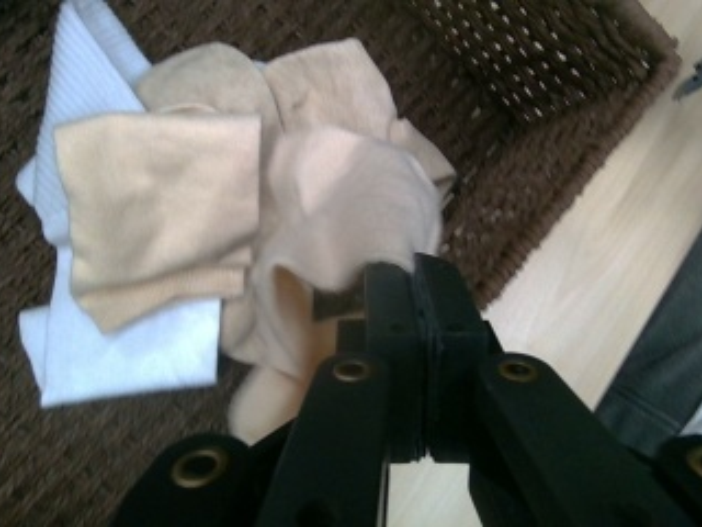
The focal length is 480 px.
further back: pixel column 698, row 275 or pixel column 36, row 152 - pixel column 698, row 275
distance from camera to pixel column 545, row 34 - 23.5 cm
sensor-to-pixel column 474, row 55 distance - 28.3 cm
